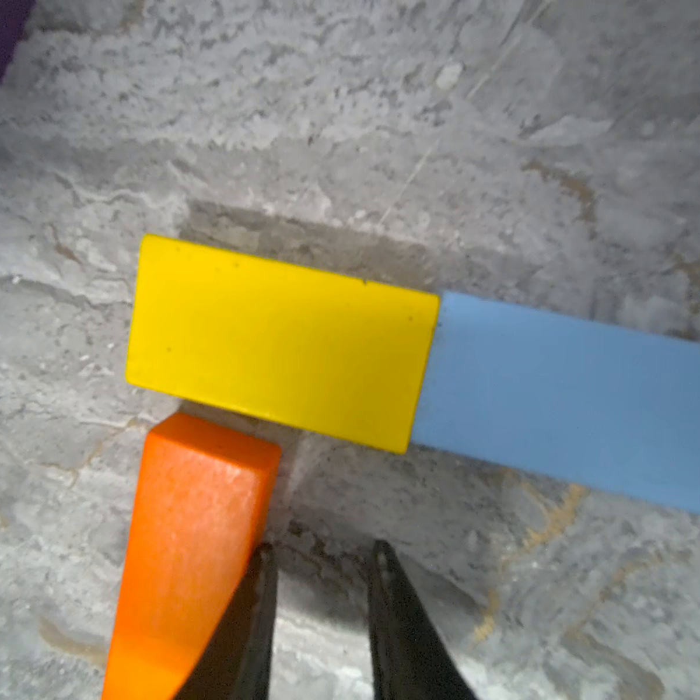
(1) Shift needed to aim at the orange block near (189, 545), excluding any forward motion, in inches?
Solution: left 1.2 in, then up 0.5 in
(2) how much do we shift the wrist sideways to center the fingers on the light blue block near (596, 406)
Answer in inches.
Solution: right 1.8 in
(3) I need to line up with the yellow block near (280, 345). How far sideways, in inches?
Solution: left 0.4 in
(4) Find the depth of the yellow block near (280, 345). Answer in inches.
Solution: 2.9 in
